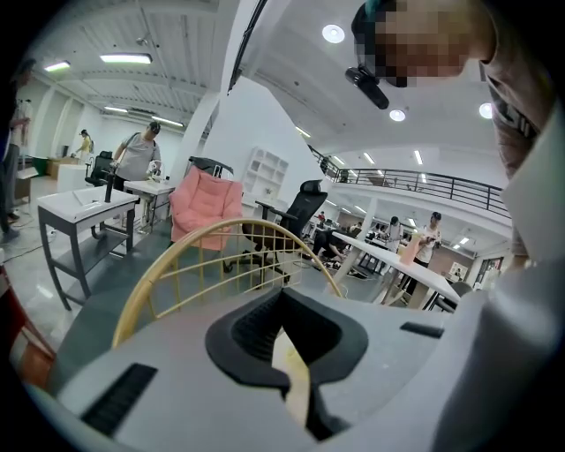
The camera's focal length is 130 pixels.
the surface at (x=320, y=108) z-depth: 4.9 m
the surface at (x=389, y=198) ↔ the surface at (x=392, y=132) distance: 3.1 m
depth at the surface at (x=303, y=214): 1.3 m
further back: the surface at (x=286, y=129) or the surface at (x=239, y=128): the surface at (x=286, y=129)
the surface at (x=380, y=139)–the surface at (x=239, y=128) distance: 6.2 m
